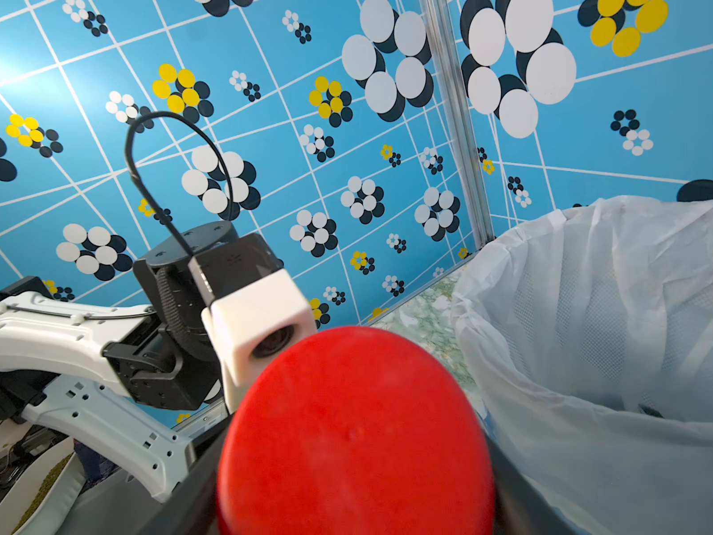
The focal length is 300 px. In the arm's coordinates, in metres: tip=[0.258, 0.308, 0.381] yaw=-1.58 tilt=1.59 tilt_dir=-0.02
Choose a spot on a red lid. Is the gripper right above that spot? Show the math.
Red lid: pixel (355, 450)
Going straight down, the gripper lands at: (345, 431)
Offset right in the picture: about 0.009 m
Offset up in the picture: about -0.020 m
Picture right, in the arm's axes = (cos(yaw), sin(yaw)) = (cos(-1.58), sin(-1.58)) = (-0.009, -1.000)
Picture up, in the arm's axes = (-sin(yaw), cos(yaw)) = (1.000, -0.009)
Move = offset right * picture right + offset up * picture up = 0.009 * (-0.009, -1.000) + (-0.020) * (1.000, -0.009) = (-0.020, -0.009) m
Target = tip + move = (0.258, 0.308) + (-0.020, -0.009) = (0.238, 0.299) m
Length of the move = sqrt((-0.020)^2 + (-0.009)^2) = 0.022 m
Lined up (within 0.02 m)? 0.022 >= 0.02, so no
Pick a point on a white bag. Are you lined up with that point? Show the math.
White bag: pixel (604, 303)
Going straight down, the gripper lands at: (345, 431)
Offset right in the picture: about 0.234 m
Offset up in the picture: about 0.219 m
Picture right, in the arm's axes = (cos(yaw), sin(yaw)) = (cos(-1.58), sin(-1.58)) = (-0.009, -1.000)
Picture up, in the arm's axes = (-sin(yaw), cos(yaw)) = (1.000, -0.009)
Move = offset right * picture right + offset up * picture up = 0.234 * (-0.009, -1.000) + 0.219 * (1.000, -0.009) = (0.217, -0.236) m
Target = tip + move = (0.258, 0.308) + (0.217, -0.236) = (0.475, 0.072) m
Length of the move = sqrt(0.217^2 + (-0.236)^2) = 0.321 m
Lined up (within 0.02 m)? 0.321 >= 0.02, so no
